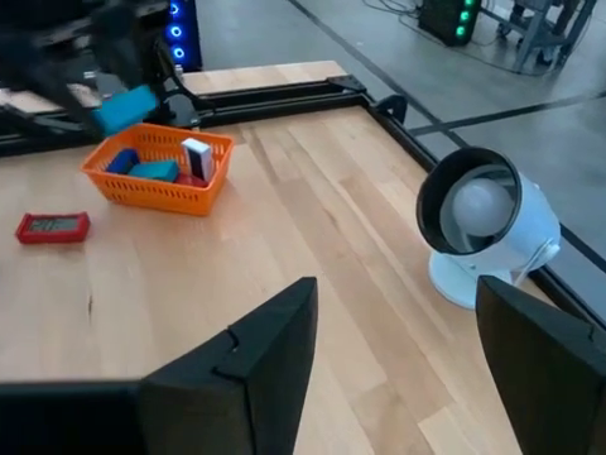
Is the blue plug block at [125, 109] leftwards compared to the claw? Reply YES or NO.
YES.

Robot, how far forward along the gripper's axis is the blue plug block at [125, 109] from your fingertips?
0.214 meters.

